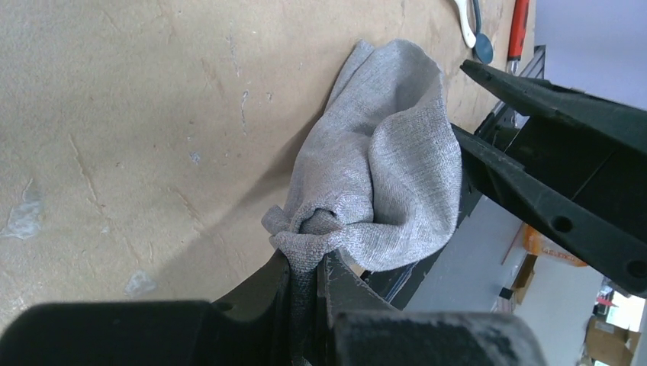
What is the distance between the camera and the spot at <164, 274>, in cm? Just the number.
21.1
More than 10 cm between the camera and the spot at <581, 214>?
yes
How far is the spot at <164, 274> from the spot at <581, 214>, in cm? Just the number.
23.8
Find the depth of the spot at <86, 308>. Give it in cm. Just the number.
3.4
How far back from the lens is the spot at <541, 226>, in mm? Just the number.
182
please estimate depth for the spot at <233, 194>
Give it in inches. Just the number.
9.3
